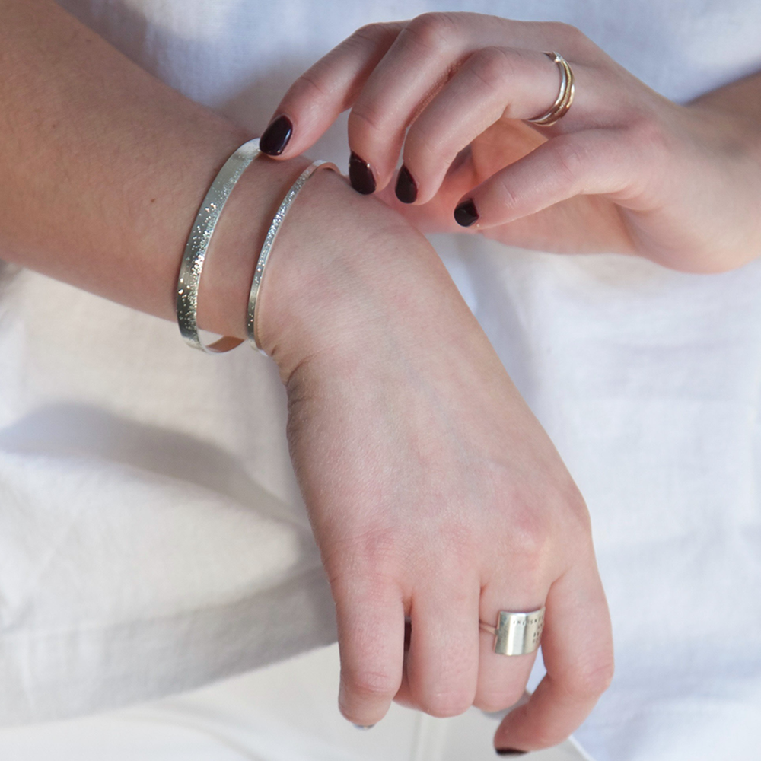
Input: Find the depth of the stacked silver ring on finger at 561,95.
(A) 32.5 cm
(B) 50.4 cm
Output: (A)
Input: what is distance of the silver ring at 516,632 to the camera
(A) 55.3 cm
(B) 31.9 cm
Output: (B)
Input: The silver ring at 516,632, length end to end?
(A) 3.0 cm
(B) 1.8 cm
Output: (B)
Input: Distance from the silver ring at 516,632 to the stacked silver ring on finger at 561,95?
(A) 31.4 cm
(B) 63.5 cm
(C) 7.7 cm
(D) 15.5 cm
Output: (D)
